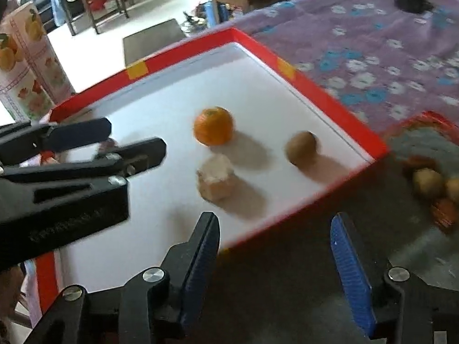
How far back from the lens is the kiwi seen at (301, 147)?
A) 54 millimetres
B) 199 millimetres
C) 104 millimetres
B
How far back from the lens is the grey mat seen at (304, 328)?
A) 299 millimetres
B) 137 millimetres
B
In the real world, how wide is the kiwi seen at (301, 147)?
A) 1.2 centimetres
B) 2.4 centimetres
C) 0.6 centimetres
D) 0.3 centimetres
B
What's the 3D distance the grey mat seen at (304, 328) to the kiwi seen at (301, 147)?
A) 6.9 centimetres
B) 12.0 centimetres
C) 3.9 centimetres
B
